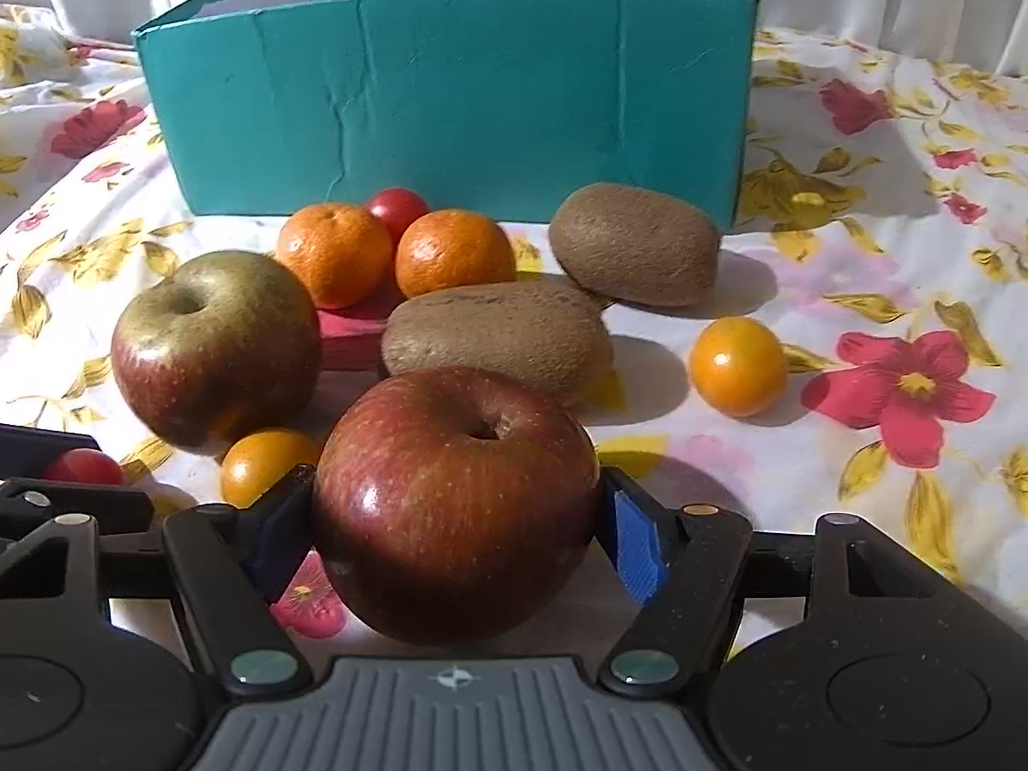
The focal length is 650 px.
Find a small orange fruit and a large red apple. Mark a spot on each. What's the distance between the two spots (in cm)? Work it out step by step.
Small orange fruit: pixel (332, 246), depth ≈ 23.7 cm
Large red apple: pixel (457, 484), depth ≈ 11.1 cm
Difference across the image ≈ 7.3 cm
Depth difference = 23.7 - 11.1 = 12.6 cm
Total distance = √(difference across the image² + depth difference²) = √(7.3² + 12.6²) = 14.6 cm
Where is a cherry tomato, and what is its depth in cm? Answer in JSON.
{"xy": [736, 355], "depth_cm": 18.4}
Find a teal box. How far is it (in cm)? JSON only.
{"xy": [491, 70], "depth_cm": 24.2}
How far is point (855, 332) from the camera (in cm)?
21.4
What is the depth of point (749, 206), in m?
0.282
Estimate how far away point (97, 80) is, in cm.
50.0
